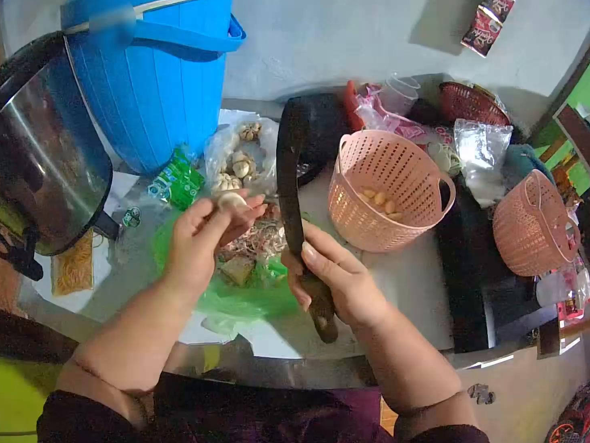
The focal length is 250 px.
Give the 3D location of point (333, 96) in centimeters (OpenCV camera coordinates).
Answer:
(8.2, -26.9, 48.1)

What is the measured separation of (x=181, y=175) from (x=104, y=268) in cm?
20.1

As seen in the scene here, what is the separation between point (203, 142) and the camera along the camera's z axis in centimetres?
39.5

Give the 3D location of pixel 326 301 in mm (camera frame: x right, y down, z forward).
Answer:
(35, 89, 265)

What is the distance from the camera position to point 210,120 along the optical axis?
15.35 inches

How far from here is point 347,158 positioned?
1.332 feet

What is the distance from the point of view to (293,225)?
23.4 cm

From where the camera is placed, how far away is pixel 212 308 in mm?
321

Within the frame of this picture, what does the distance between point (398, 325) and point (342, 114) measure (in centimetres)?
40.1

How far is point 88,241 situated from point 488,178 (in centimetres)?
75.0

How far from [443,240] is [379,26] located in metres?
0.451

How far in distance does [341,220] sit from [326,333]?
165mm

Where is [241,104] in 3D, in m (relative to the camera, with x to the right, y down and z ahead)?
(-0.136, -0.301, 0.574)

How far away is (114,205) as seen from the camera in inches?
14.55

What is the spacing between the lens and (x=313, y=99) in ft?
1.626

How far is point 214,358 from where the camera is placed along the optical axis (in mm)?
284

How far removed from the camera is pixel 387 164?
16.87 inches
